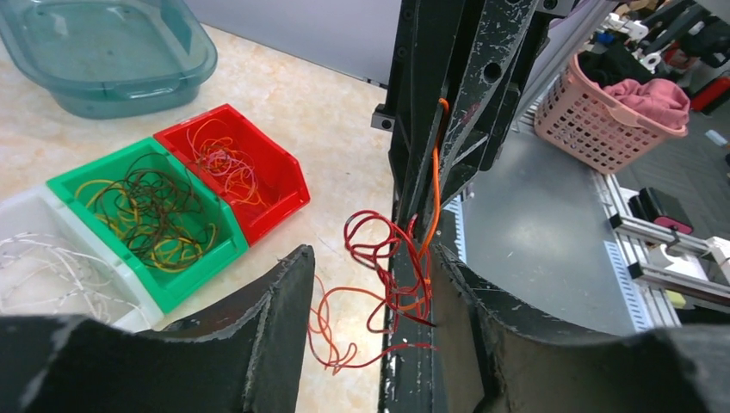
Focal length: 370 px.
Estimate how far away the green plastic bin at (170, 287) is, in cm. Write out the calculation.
Real size ≈ 18.3 cm
Edges: (103, 157), (212, 276)
Size in pixels = sqrt((212 - 103)^2 + (276 - 157)^2) = 161 px
Depth = focal length * real size / size in pixels = 370 * 18.3 / 161 = 42.1 cm
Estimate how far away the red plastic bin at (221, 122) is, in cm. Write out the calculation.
Real size ≈ 18.3 cm
Edges: (197, 116), (286, 217)
Size in pixels = sqrt((286 - 197)^2 + (217 - 116)^2) = 135 px
Depth = focal length * real size / size in pixels = 370 * 18.3 / 135 = 50.2 cm
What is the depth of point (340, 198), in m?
0.61
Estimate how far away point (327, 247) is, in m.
0.55
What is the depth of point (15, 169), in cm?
45.8
